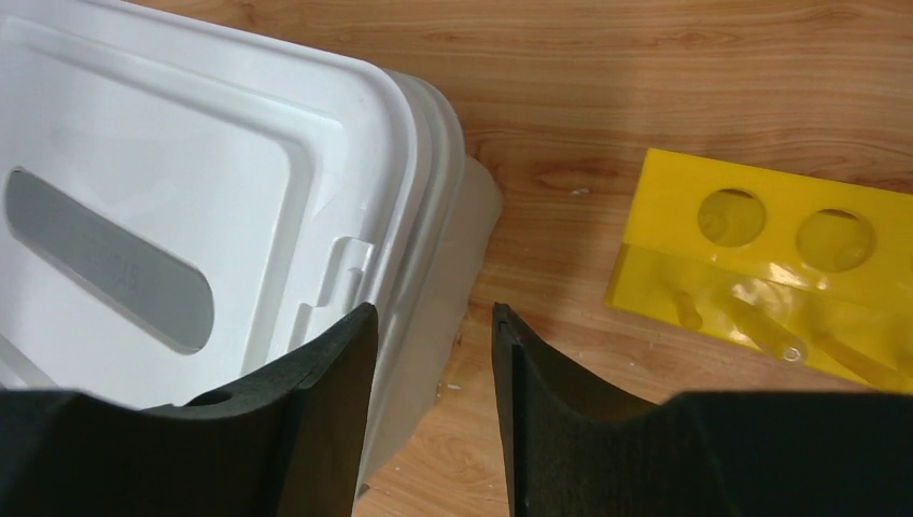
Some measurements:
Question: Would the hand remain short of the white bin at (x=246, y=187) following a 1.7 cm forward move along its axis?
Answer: yes

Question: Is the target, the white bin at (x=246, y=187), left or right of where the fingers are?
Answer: left

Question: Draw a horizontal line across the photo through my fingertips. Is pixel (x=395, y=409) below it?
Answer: yes

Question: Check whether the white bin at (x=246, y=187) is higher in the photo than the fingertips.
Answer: yes

